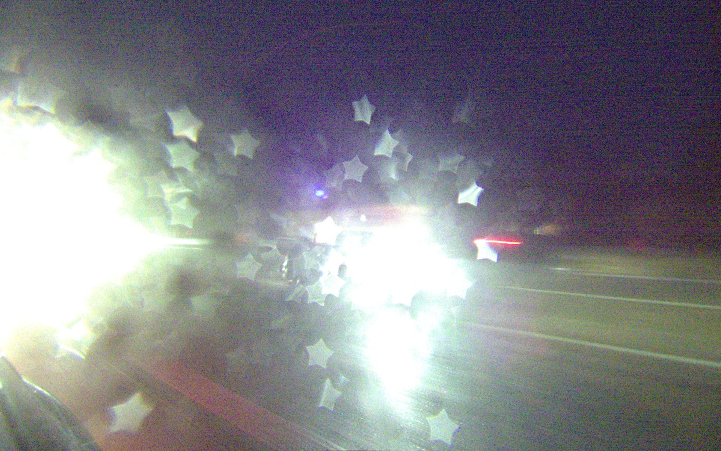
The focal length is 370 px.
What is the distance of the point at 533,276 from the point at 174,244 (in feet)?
97.9

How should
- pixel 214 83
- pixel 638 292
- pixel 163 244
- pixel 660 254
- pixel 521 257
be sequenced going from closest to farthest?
pixel 214 83, pixel 638 292, pixel 660 254, pixel 521 257, pixel 163 244

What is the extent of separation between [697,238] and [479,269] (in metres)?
6.47

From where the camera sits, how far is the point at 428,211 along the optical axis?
30.0m

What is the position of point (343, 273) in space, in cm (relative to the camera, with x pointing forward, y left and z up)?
(910, 29, -117)

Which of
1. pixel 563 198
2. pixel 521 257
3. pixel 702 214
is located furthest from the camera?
pixel 563 198

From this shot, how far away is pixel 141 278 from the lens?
12.2 m

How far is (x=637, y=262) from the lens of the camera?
11198 mm

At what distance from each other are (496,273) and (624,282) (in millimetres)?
3183

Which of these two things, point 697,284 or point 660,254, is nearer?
point 697,284

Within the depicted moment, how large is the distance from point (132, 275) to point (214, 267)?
2957mm

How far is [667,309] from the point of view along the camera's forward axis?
6.41 meters

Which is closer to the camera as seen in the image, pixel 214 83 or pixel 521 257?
pixel 214 83

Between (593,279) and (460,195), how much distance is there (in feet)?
116

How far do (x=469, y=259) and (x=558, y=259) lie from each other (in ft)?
10.2

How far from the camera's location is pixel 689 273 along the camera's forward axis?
10263 millimetres

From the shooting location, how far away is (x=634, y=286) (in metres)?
8.64

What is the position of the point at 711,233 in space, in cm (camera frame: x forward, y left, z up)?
(4370, -4159, -104)

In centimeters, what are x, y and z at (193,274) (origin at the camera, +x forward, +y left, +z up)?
(1278, 549, -166)

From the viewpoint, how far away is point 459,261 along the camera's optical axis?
48.7 feet

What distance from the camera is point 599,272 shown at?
1151 centimetres

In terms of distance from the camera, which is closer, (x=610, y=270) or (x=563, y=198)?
(x=610, y=270)

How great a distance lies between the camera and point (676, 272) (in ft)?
34.3
